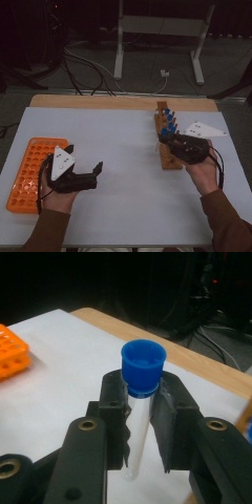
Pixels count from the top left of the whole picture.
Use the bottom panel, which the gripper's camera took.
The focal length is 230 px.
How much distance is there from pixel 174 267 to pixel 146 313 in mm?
366

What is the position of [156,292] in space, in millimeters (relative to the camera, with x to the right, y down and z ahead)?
(199, -572, 1531)

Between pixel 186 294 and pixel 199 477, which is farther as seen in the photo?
pixel 186 294

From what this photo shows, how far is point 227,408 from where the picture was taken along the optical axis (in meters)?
0.342

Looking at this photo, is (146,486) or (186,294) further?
(186,294)

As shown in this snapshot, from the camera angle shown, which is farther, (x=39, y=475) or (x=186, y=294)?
(x=186, y=294)

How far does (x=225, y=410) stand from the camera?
33.7 cm

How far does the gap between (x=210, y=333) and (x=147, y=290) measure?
2.194ft

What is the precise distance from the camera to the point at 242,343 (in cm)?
175.0

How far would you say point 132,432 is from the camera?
0.313 ft

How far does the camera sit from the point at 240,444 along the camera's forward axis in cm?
6.1

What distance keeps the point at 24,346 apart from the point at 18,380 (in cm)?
6.0

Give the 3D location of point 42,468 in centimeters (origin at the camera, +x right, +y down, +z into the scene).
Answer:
(-2.3, 2.5, 6.1)

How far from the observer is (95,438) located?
6.2cm

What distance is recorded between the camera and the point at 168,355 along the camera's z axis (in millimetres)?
486

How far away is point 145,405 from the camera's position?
3.52 inches

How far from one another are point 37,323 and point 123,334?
211mm
